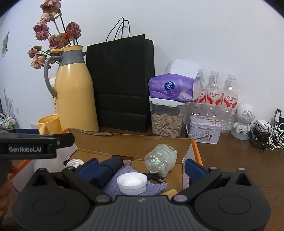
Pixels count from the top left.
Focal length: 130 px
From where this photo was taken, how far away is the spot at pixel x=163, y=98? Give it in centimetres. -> 37.4cm
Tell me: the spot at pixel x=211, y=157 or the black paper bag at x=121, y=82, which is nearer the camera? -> the spot at pixel x=211, y=157
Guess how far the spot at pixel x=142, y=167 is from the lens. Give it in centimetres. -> 29.7cm
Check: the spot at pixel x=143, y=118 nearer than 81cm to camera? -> yes
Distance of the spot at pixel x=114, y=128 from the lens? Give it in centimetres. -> 49.5cm
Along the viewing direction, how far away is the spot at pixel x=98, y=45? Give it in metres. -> 0.400m
